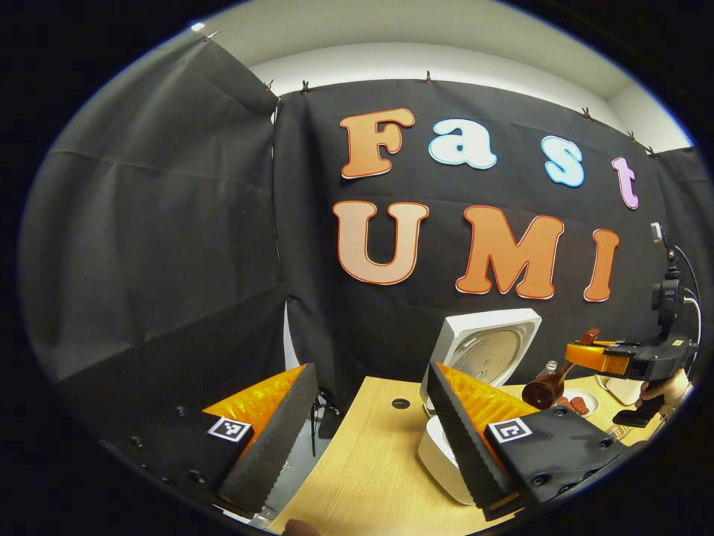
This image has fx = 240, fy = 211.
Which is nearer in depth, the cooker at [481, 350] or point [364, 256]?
It looks like the cooker at [481, 350] is nearer.
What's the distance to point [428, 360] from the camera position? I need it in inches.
29.0 in from the camera.
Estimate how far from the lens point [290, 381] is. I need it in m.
The camera is 0.120 m from point [290, 381].
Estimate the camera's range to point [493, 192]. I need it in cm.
It's about 59.9 cm away.
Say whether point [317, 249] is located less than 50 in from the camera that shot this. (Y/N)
Y
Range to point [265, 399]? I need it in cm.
I'd say 9.6 cm.
